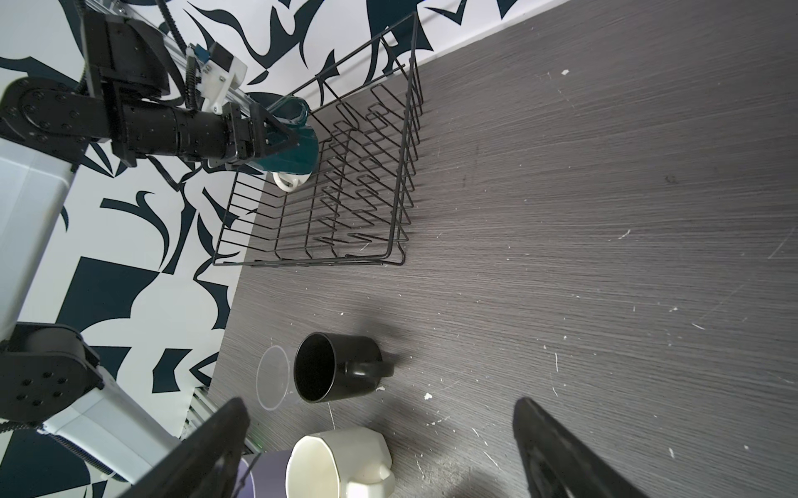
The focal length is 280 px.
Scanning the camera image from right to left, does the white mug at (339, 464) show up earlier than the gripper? No.
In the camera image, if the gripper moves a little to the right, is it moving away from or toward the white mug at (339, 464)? Away from.
